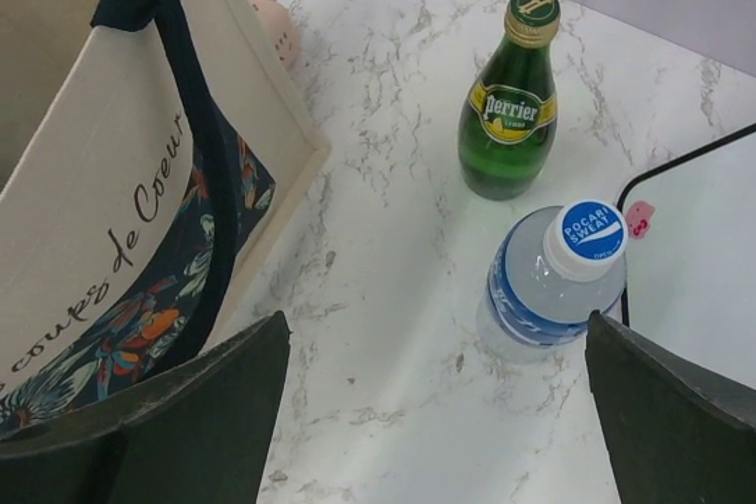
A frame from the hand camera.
Would the fingertips overshoot the level of the bottle cap at (586, 235) were the gripper moved 3 centimetres forward along its axis?
A) No
B) Yes
=> A)
Is the gripper to the right or left of the canvas bag at (106, 180) in the image?
A) right
B) left
=> A)
Left or right: which lateral move takes the gripper away from the bottle cap at (586, 235)?
A) right
B) left
=> B)
